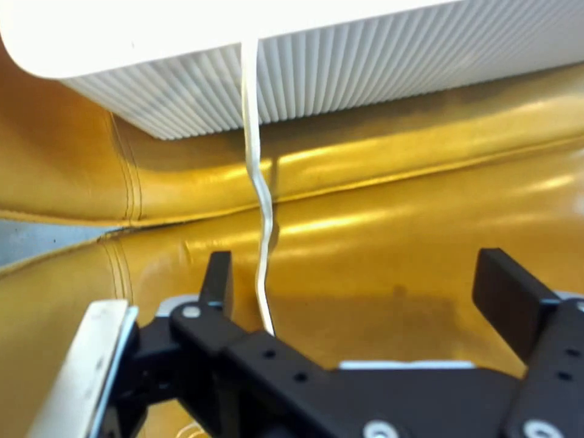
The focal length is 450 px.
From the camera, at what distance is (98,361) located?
9.5 centimetres

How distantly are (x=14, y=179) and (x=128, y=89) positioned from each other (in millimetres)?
85

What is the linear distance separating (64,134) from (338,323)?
9.45 inches

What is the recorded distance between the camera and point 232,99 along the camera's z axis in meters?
0.25

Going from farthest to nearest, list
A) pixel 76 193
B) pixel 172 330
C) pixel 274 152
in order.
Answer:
pixel 274 152 > pixel 76 193 > pixel 172 330

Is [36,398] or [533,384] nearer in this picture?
[533,384]

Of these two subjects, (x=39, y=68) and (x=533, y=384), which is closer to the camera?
(x=533, y=384)

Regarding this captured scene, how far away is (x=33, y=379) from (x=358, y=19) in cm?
25.5

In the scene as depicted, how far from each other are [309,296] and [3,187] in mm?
223

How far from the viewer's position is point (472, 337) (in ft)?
1.17

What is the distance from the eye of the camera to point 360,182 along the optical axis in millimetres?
347

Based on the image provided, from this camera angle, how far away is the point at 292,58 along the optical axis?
0.21m

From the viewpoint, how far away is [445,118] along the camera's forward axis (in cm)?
33.2

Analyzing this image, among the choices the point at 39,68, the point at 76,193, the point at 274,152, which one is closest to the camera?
the point at 39,68

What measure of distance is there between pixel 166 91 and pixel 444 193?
0.22 metres

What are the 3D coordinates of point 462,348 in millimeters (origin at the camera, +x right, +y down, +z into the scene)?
(134, 103, 357)

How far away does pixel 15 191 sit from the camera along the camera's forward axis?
9.26 inches

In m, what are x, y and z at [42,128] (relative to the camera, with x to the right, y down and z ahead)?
(-0.148, -0.054, 0.260)

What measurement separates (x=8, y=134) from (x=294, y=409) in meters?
0.23

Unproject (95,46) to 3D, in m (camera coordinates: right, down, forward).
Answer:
(-0.081, -0.071, 0.182)

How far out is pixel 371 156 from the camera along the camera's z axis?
1.104 ft

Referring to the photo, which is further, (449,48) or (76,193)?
(76,193)

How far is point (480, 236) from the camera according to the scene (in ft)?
1.15
